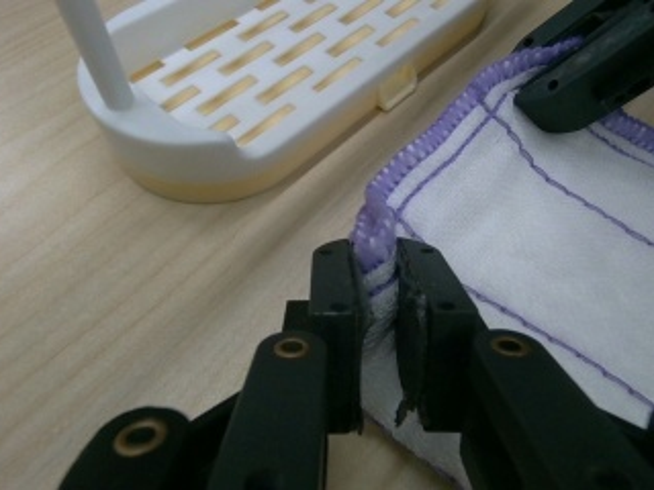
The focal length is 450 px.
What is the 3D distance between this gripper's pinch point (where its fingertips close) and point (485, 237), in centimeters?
2.9

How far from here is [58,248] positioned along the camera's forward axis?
12.3cm

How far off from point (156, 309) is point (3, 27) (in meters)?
0.14

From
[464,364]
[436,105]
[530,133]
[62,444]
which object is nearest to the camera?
[464,364]

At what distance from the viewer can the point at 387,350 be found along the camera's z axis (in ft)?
0.31

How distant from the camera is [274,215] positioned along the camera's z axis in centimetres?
13.1

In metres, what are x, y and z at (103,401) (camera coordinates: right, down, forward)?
(-0.052, 0.036, 0.104)

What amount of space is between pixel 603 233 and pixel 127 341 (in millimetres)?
125

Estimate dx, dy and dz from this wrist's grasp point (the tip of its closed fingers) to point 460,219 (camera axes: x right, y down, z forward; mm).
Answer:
(22, -14, 1)

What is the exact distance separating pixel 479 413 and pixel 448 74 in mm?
133

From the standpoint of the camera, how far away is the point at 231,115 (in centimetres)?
13.3

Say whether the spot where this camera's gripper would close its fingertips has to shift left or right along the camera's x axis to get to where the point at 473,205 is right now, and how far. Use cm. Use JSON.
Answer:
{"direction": "right", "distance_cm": 2.7}

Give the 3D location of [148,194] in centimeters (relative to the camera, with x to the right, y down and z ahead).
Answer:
(-5.3, -1.5, 13.3)

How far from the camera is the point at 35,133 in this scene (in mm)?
143

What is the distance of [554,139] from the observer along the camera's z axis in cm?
12.9

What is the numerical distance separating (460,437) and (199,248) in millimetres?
82

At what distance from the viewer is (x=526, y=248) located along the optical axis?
110 millimetres

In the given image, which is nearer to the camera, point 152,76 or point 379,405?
point 379,405

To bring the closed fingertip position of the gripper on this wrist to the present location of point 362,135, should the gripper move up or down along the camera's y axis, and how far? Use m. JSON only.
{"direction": "up", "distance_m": 0.044}

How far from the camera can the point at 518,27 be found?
18.0 centimetres

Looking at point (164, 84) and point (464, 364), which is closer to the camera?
point (464, 364)

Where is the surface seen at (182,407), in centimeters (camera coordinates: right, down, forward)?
(-3.3, 3.8, 10.4)

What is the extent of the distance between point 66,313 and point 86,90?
2.29 inches

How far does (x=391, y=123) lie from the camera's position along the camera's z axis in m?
0.15

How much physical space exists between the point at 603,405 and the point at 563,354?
0.040ft

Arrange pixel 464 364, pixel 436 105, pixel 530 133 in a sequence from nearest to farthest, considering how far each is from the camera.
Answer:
pixel 464 364, pixel 530 133, pixel 436 105

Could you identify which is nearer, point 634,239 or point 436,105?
point 634,239
